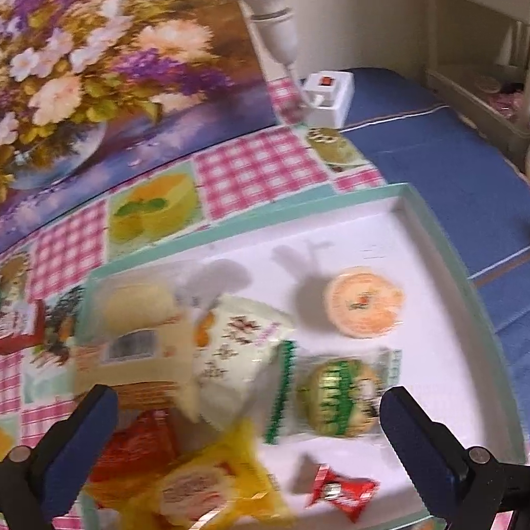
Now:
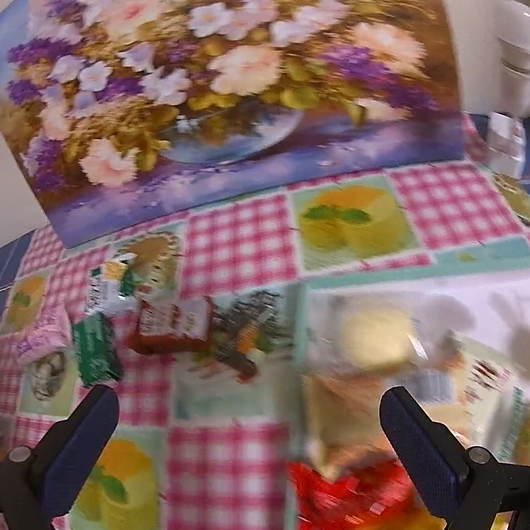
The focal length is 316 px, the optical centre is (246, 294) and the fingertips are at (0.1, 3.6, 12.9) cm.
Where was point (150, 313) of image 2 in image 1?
[2, 321]
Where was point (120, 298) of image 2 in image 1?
out of view
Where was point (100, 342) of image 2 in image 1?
out of view
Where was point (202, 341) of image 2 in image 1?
[31, 336]
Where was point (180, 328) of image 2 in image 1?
[17, 328]
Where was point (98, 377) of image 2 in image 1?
out of view
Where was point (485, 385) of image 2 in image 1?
[239, 340]
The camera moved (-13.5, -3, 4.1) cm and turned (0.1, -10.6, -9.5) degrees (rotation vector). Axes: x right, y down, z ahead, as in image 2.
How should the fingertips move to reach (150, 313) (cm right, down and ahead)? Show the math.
In image 1: (2, 321)
Lens distortion: too large to triangulate
Estimated depth: about 29.3 cm
Right of the camera: about -9.2 cm
Down from the camera: about 1.8 cm
Offset = (right, down, depth) - fingertips = (-9.2, 1.8, 29.3) - (0.1, 3.6, 12.9) = (-9.3, -1.8, 16.4) cm
If I closed now, would that point be between the fingertips? no
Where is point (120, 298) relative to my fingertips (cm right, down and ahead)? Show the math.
In image 1: out of view, so can't triangulate
Estimated depth: about 32.3 cm
Right of the camera: about -13.6 cm
Down from the camera: about 0.4 cm
Offset = (right, down, depth) - fingertips = (-13.6, 0.4, 32.3) - (0.1, 3.6, 12.9) = (-13.7, -3.2, 19.4) cm
If I closed now, would that point be between the fingertips? no
